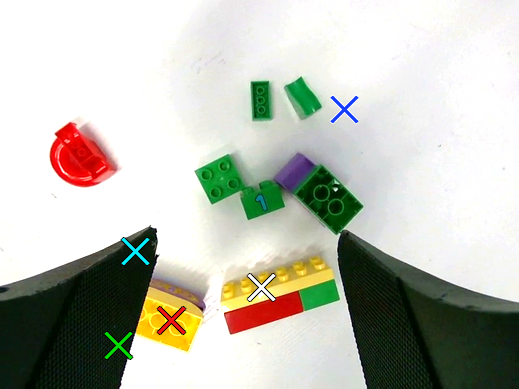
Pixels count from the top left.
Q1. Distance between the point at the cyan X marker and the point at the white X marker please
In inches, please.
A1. 6.2 inches.

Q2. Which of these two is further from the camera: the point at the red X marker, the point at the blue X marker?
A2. The point at the blue X marker.

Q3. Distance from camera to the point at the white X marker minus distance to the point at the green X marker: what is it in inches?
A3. 6.0 inches.

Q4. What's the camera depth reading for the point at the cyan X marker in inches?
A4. 4.9 inches.

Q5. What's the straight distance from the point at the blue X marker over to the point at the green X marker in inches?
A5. 9.8 inches.

